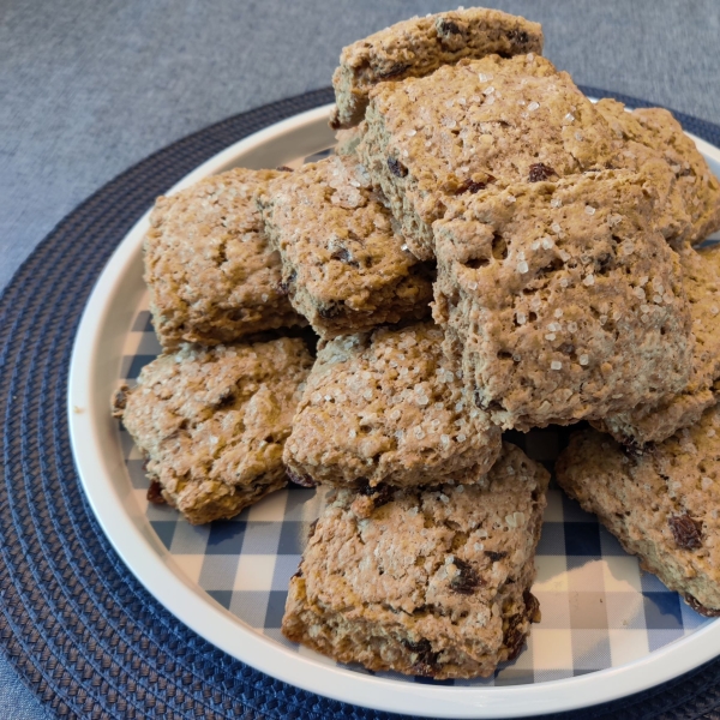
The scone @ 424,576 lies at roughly 27.6 cm from the camera.
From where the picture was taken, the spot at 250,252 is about 31.3 cm away.
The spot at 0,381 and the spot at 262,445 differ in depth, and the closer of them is the spot at 262,445.
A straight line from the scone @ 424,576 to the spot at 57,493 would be 12.1 cm long.
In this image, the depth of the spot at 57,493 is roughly 32.6 cm.
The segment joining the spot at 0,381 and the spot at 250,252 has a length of 10.1 cm.
